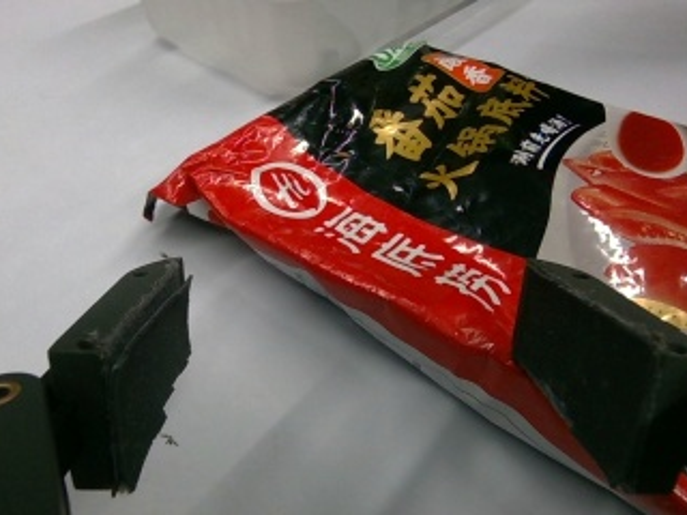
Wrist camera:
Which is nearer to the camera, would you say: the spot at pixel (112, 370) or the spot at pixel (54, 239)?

The spot at pixel (112, 370).

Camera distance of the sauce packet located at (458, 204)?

Approximately 153 millimetres.

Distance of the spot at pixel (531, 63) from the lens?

Approximately 265 millimetres.

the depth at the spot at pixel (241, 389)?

Approximately 136 millimetres.

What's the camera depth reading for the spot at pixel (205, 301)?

Approximately 156 millimetres.

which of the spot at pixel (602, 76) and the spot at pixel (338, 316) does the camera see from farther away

The spot at pixel (602, 76).

